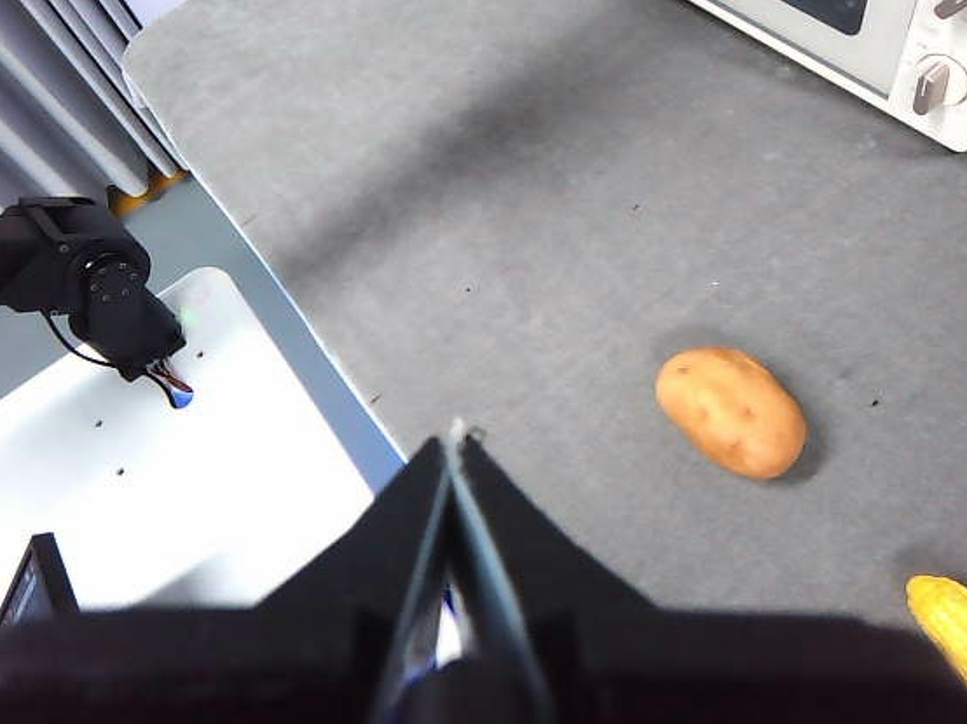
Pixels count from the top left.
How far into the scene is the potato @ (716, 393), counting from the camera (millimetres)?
460 mm.
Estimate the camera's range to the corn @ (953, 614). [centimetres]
39.8 cm.
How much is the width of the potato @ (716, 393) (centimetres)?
6.0 cm.
